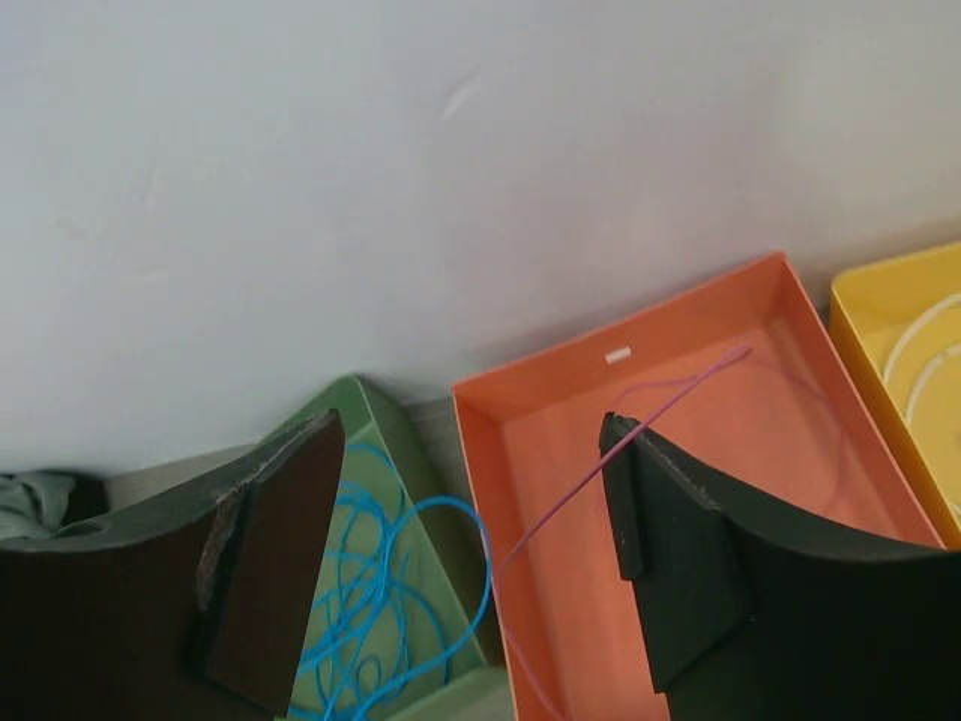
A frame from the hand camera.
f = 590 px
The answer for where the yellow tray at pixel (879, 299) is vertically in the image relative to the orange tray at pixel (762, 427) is up.
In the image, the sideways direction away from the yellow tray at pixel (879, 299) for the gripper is left.
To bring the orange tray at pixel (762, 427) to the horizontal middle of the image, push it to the left.
